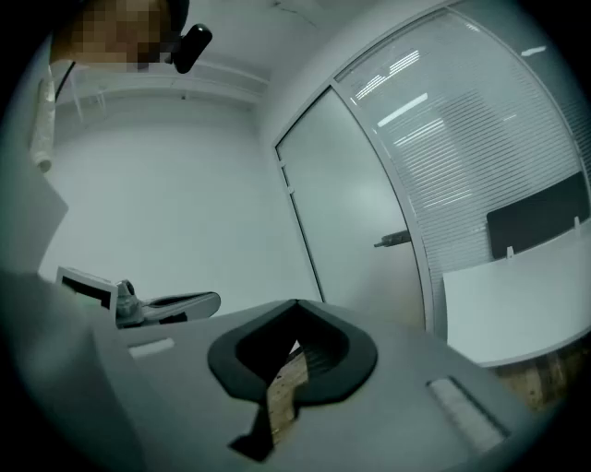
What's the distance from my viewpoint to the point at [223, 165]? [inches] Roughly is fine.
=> 51
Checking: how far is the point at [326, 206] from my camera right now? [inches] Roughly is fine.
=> 43
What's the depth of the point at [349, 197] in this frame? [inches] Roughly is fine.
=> 36
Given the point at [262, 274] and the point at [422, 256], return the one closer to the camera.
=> point at [422, 256]
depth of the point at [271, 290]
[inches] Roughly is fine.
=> 48
